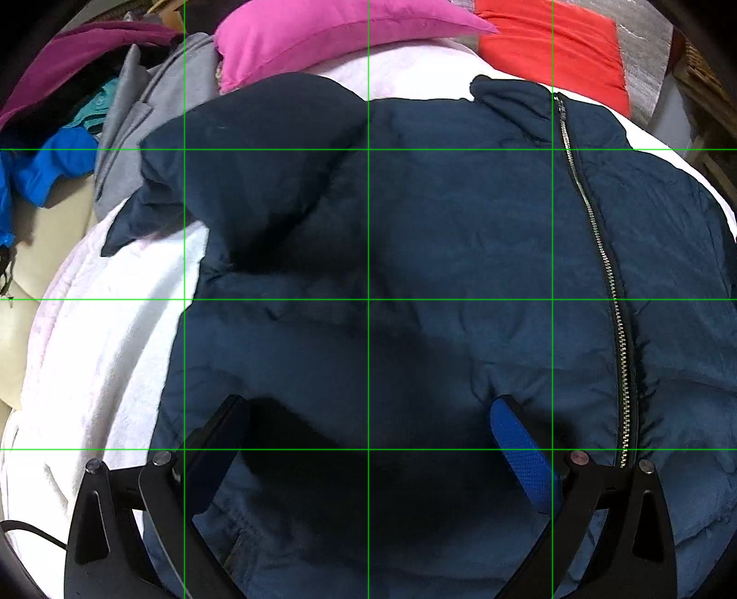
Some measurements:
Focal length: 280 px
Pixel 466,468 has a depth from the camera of 9.6 centimetres.
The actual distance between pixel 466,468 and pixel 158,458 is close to 11.0 centimetres.
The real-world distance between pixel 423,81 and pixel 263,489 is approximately 50.3 centimetres.
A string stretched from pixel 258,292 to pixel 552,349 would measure 14.5 centimetres.
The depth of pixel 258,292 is 13.8 centimetres.
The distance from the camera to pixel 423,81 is 31.7 centimetres.
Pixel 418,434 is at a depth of 10.3 centimetres.
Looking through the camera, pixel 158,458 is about 6.1 centimetres away.
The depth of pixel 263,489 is 9.6 centimetres.
